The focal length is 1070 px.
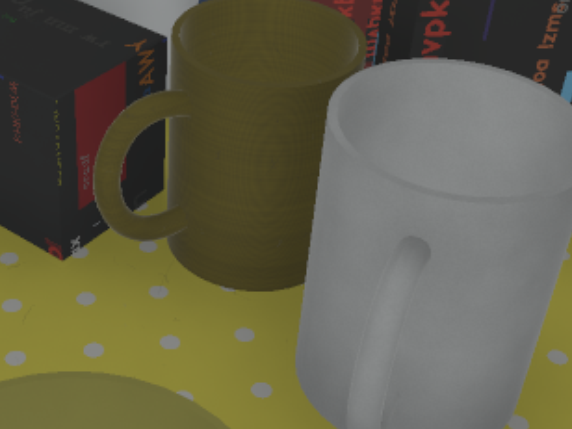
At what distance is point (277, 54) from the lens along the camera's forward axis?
43.1 centimetres

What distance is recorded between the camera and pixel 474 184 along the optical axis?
0.382 m

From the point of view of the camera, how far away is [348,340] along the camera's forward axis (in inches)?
13.50

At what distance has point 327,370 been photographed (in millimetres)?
357

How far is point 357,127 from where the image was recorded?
35.9 cm

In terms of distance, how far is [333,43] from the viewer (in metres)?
0.415
